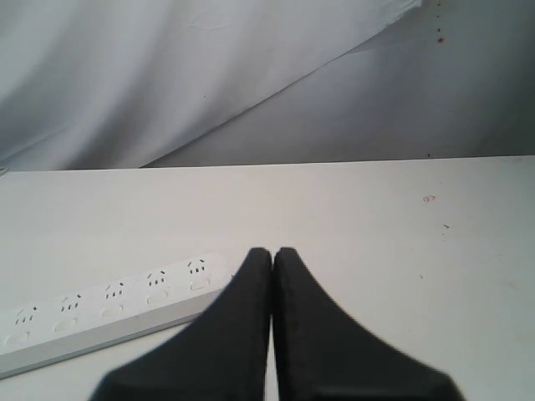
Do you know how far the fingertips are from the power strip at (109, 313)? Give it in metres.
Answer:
It's 0.327 m.
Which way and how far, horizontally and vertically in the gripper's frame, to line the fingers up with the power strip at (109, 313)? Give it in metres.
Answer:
It's 0.149 m to the left and 0.181 m down in the gripper's frame.
